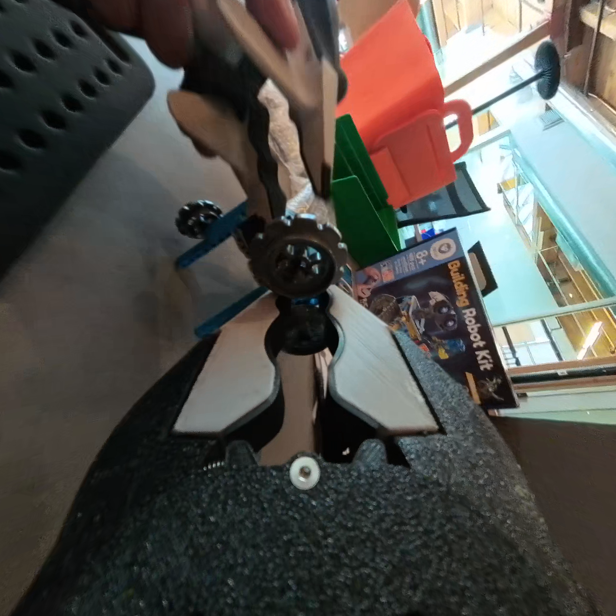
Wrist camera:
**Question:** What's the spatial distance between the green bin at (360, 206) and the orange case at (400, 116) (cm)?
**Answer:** Approximately 26.3 centimetres.

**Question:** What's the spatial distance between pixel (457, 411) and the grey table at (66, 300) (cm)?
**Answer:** Approximately 20.5 centimetres.

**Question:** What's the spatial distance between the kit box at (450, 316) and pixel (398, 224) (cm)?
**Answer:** Approximately 85.2 centimetres.

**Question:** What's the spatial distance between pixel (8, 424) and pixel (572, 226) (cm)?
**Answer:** Approximately 519.2 centimetres.

